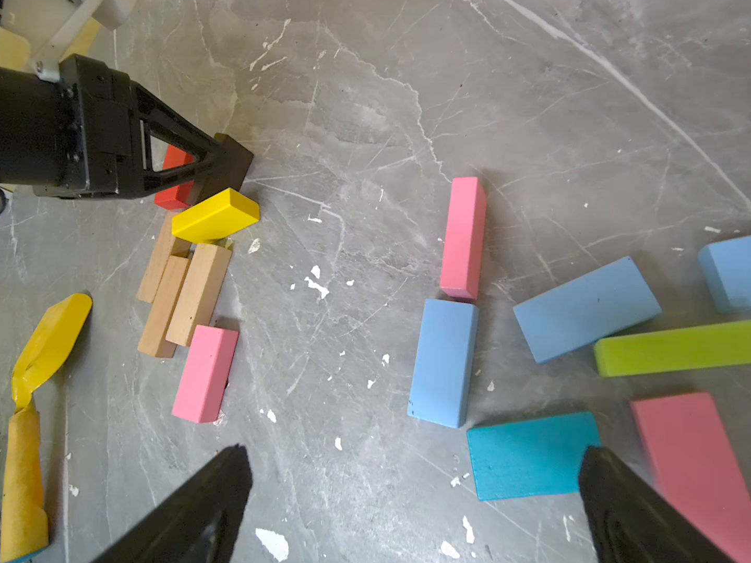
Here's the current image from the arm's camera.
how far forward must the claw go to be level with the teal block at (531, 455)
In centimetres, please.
around 4.7 cm
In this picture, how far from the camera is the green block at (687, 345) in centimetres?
around 14.2 cm
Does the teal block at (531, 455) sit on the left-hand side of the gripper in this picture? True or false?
false
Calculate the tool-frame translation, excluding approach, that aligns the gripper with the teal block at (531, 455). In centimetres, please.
right 5.6 cm, down 5.7 cm
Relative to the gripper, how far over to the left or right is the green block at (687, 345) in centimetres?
right 11.2 cm
